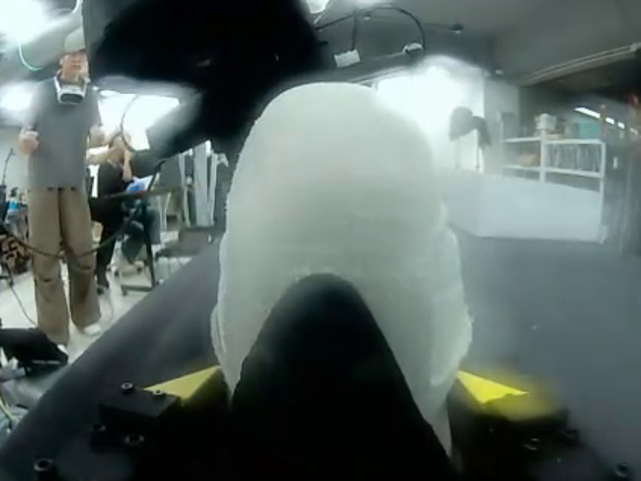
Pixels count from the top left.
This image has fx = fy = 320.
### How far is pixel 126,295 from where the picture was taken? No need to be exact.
about 2.05 meters

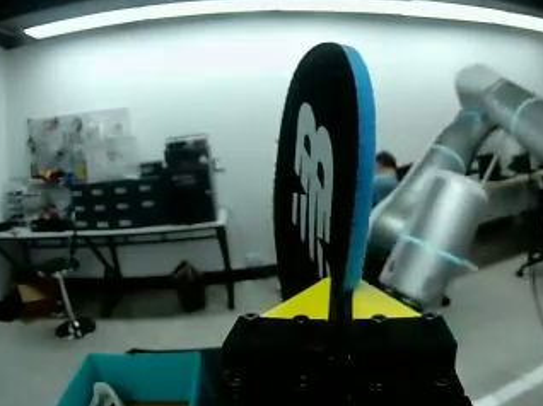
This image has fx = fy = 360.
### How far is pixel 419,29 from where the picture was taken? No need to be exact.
about 3.16 meters

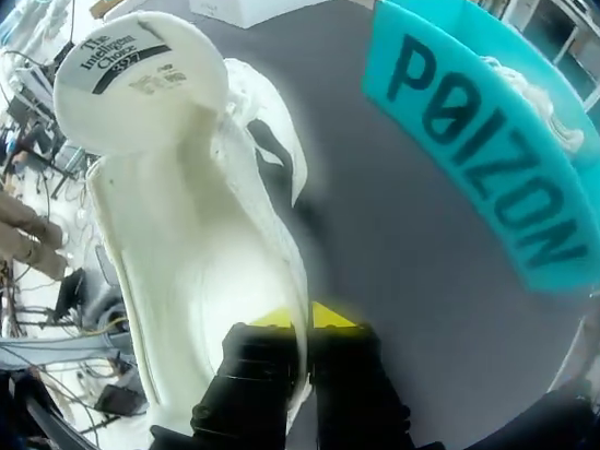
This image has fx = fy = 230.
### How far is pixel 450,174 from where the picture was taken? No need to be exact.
about 0.24 meters

